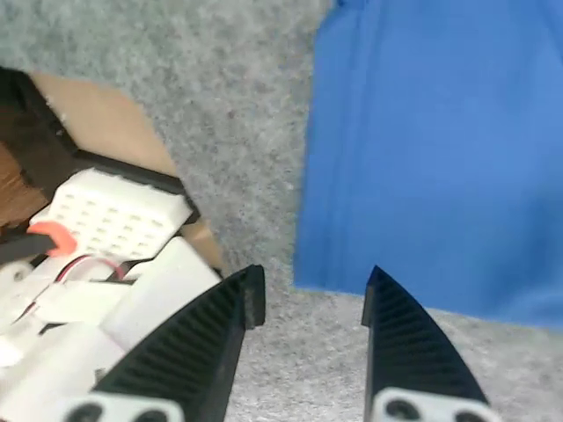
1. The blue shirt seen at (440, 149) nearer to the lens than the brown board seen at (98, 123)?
yes
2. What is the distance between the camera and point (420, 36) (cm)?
11.4 centimetres from the camera.
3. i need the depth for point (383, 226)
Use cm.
15.2 centimetres.
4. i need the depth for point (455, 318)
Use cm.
16.9 centimetres, roughly.
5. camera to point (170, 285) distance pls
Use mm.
I'd say 167 millimetres.
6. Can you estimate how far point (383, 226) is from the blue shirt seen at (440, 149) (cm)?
Around 3.6 centimetres.
